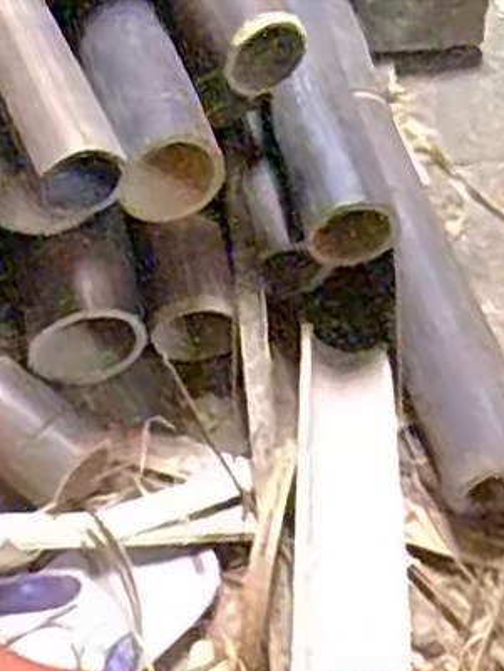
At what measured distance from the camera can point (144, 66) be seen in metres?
0.603

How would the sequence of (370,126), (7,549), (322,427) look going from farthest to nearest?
(370,126)
(322,427)
(7,549)

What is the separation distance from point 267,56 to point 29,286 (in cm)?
22.1

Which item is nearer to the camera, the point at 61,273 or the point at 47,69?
the point at 47,69

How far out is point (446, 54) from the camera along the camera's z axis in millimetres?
894

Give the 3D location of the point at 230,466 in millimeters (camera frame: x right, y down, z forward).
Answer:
(-14, 80, 656)

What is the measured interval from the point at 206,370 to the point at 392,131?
0.765 feet

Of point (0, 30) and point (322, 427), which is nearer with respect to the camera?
point (0, 30)

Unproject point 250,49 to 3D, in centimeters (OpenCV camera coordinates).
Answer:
(-0.1, -16.7, 59.0)

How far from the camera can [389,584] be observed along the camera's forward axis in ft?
1.984

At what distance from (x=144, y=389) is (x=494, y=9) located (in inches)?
20.29

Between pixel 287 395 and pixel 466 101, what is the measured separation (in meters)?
0.357

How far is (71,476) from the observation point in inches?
23.72

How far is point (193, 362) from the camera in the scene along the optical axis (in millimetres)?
676

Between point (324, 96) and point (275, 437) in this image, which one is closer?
point (275, 437)

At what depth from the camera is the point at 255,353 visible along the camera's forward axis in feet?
2.160

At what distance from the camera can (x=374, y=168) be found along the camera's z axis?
0.671 metres

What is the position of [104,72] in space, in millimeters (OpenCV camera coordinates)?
(-89, -159, 611)

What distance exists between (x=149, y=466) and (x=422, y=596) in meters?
0.179

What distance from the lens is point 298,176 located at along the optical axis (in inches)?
26.99

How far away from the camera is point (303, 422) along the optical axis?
654 mm

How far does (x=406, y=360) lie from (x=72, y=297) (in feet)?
0.711

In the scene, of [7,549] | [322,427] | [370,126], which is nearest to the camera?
[7,549]
